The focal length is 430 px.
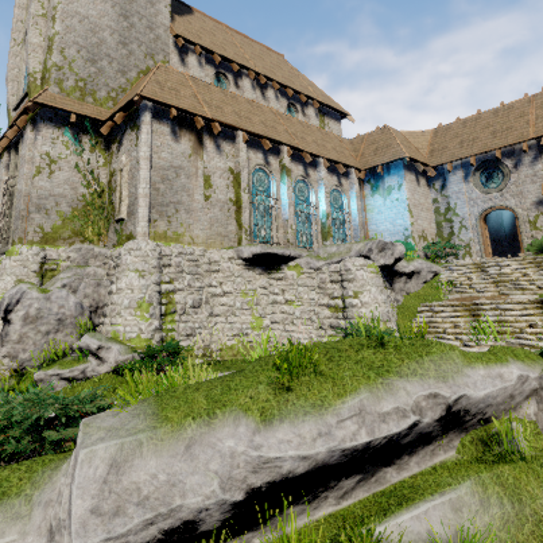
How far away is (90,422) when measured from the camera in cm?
651

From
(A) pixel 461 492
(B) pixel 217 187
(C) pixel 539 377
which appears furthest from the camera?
(B) pixel 217 187

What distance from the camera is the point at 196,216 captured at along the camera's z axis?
1775cm

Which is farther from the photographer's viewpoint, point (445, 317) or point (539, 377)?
point (445, 317)

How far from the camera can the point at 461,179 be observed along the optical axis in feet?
82.7

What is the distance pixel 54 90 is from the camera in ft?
55.0

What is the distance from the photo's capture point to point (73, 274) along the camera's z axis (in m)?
15.7

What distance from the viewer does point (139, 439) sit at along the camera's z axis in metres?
5.84

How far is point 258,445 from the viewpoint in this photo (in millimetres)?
5701

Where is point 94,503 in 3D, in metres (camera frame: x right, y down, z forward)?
(-2.14, 2.72, 5.55)

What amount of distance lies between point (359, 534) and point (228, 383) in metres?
2.41

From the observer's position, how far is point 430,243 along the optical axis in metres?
23.5

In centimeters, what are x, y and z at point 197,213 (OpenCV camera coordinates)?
(-314, -251, 1781)

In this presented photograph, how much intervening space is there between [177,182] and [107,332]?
655 cm

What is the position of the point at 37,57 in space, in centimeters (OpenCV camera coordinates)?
(-1037, -946, 1733)

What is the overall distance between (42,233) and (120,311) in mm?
5190

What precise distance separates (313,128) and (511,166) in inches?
439

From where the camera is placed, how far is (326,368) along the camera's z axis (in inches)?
262

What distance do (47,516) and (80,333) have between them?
851 cm

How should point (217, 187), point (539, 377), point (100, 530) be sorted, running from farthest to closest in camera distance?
1. point (217, 187)
2. point (539, 377)
3. point (100, 530)

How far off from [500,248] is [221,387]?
27407 millimetres

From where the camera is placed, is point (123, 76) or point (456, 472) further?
point (123, 76)

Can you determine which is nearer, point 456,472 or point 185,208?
point 456,472
